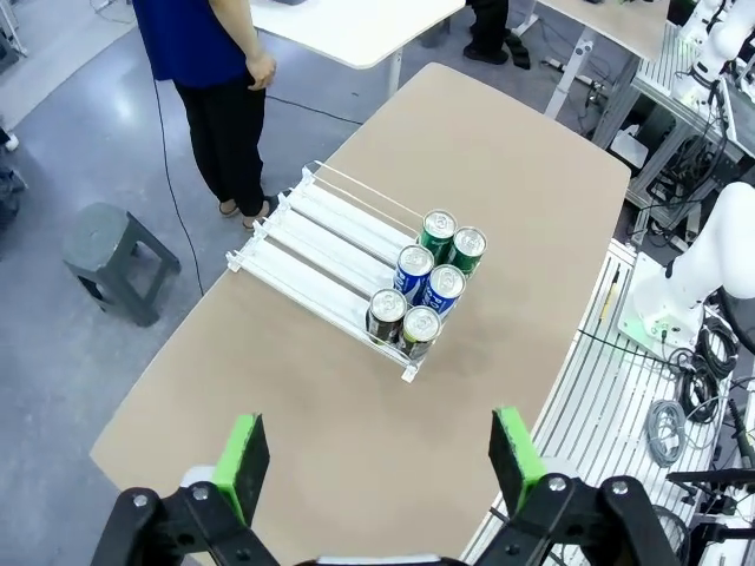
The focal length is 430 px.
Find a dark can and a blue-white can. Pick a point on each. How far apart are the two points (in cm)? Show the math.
Dark can: pixel (420, 330), depth ≈ 58.1 cm
Blue-white can: pixel (415, 262), depth ≈ 60.4 cm
Difference in the image plane ≈ 9.5 cm
Depth difference = 60.4 - 58.1 = 2.3 cm
Distance = √(difference in the image plane² + depth difference²) = √(9.5² + 2.3²) = 9.8 cm
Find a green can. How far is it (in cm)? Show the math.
Position in the image: (470, 244)
Opposite edges: (453, 242), (480, 257)
Apparent span = √((480 - 453)² + (257 - 242)²) = 31 px
True span ≈ 4.5 cm
Depth = focal length × true span / apparent span = 430 × 4.5 / 31 = 62.4 cm
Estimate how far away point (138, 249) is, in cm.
171.3
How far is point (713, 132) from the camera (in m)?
1.311
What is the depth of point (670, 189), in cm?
175.9
